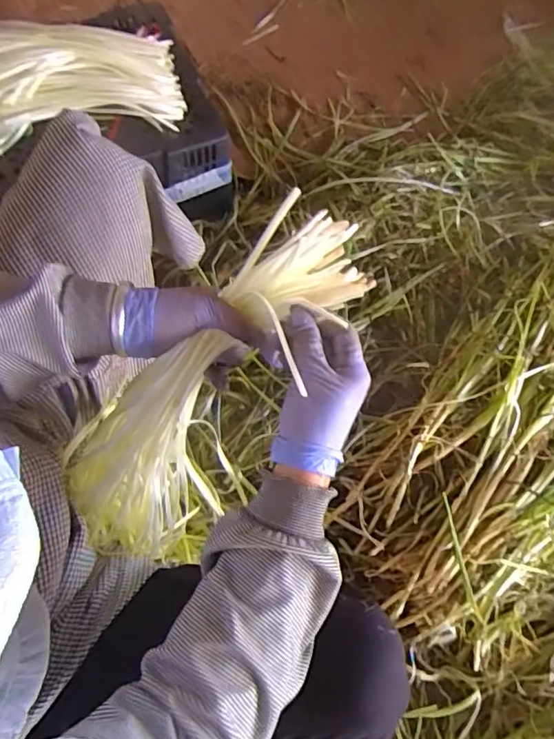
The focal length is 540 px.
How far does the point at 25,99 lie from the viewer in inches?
27.93

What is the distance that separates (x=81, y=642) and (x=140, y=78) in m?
0.697

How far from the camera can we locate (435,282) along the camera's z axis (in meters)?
0.826

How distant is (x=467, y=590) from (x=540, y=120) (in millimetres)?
864

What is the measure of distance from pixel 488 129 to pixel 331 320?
2.849 feet

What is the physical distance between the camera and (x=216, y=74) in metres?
1.070

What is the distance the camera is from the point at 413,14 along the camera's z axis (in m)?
1.216

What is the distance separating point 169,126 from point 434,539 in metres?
0.672

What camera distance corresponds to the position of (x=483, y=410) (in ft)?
2.311

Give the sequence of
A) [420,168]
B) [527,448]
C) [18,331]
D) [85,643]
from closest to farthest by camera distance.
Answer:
[18,331] → [85,643] → [527,448] → [420,168]

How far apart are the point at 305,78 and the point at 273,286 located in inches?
34.27

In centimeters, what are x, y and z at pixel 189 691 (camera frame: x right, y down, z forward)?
(-5.3, 19.5, 32.9)

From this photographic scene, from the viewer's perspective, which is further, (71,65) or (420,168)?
(420,168)

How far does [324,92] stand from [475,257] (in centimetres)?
49.5

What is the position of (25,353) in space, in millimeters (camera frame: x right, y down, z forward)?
(-182, -12, 394)

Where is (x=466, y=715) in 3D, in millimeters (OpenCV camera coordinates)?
(247, 453, 711)

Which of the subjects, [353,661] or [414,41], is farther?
[414,41]

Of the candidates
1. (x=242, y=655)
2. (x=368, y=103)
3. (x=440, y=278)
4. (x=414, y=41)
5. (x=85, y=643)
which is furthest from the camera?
(x=414, y=41)

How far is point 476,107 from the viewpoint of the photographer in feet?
3.535

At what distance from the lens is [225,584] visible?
36.4 cm

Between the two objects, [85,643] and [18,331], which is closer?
[18,331]

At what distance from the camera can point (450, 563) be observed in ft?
2.152

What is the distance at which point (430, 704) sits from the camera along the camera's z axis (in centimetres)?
71.4
